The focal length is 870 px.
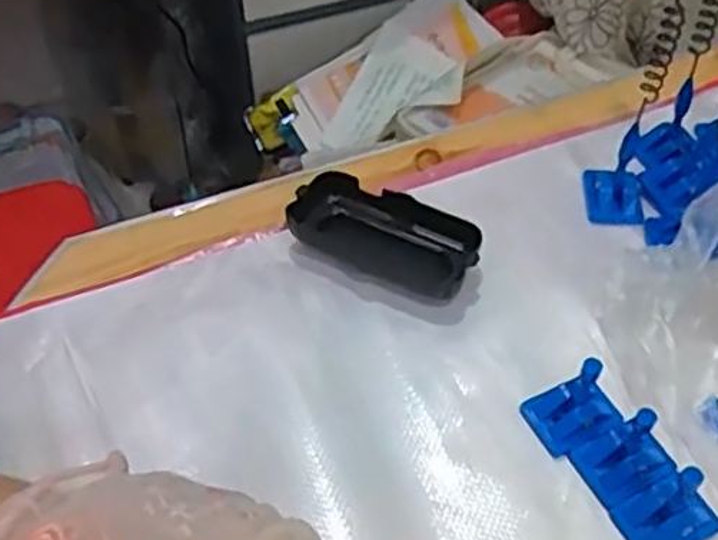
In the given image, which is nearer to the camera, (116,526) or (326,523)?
(116,526)

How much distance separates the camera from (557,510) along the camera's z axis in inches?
16.25

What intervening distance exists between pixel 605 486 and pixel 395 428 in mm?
108

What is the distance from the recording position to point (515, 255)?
1.712ft

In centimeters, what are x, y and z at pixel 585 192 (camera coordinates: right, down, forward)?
(14.6, -4.9, 54.9)

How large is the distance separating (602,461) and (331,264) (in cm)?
19.4

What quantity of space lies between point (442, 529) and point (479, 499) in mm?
25

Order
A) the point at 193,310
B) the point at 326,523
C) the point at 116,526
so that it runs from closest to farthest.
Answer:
1. the point at 116,526
2. the point at 326,523
3. the point at 193,310

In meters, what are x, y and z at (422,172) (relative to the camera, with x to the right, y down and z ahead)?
(0.042, -0.061, 0.558)

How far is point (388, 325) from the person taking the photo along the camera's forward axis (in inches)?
19.09

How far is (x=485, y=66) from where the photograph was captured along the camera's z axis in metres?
1.220

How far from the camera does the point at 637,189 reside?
54.4cm

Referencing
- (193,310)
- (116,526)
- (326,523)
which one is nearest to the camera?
(116,526)

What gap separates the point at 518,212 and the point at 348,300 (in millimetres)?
128

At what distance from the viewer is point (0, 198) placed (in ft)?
3.800

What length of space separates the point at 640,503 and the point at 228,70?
1372 mm

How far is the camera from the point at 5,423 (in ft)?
1.443

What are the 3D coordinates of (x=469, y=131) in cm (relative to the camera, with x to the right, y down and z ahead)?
(7.8, -9.5, 59.9)

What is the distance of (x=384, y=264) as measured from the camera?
514 millimetres

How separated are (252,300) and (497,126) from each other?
0.232m

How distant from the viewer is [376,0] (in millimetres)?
1346

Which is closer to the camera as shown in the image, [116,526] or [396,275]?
[116,526]
